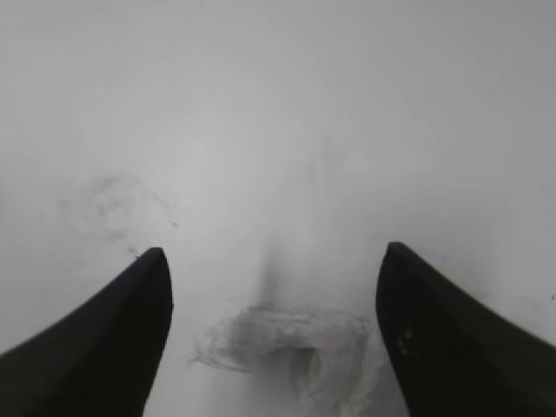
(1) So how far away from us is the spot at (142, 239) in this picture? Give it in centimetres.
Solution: 21.1 centimetres or so.
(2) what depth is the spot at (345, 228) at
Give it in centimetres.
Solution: Estimated at 21.1 centimetres.
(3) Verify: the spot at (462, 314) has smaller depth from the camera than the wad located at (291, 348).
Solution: yes
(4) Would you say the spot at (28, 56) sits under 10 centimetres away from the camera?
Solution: no
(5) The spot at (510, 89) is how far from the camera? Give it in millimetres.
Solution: Roughly 222 millimetres.
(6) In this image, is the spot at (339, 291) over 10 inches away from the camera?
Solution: no
